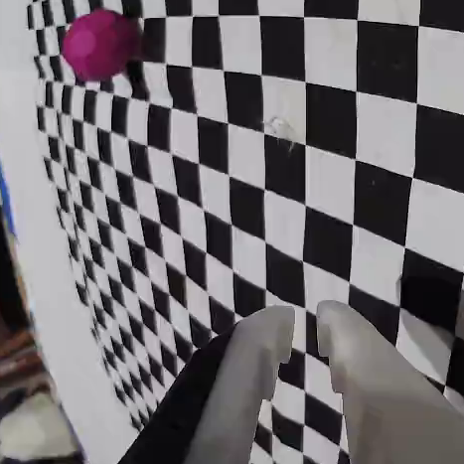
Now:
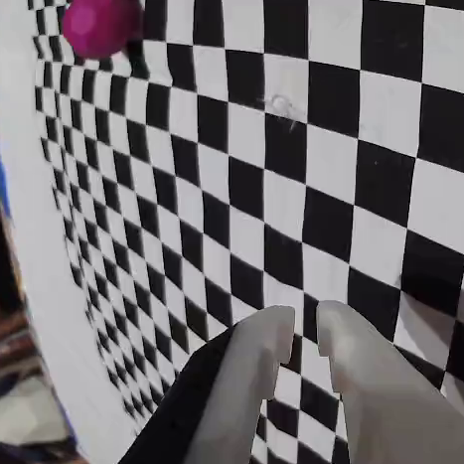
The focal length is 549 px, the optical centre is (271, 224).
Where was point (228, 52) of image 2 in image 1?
[226, 74]
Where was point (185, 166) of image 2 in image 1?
[187, 187]
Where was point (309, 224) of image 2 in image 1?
[309, 243]
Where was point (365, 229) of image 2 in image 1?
[364, 248]
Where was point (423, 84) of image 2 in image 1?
[418, 105]
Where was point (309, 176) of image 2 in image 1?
[308, 196]
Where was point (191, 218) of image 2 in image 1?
[194, 237]
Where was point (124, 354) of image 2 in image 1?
[131, 371]
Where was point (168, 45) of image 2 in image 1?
[167, 67]
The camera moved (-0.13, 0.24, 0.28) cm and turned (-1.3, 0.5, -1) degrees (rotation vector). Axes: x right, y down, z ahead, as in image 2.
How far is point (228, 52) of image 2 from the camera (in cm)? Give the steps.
Same point in image 1: (226, 74)
Lens distortion: too large to triangulate
Depth by eye ≈ 18.1 cm
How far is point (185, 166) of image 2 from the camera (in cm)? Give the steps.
Same point in image 1: (187, 187)
Lens distortion: small
With the camera's turn undone = (187, 187) rotated by (1.3, -0.5, 1) degrees = (183, 173)
Disparity in y = 173 - 166 = 7 px, too small to triangulate
Depth by eye ≈ 22.6 cm
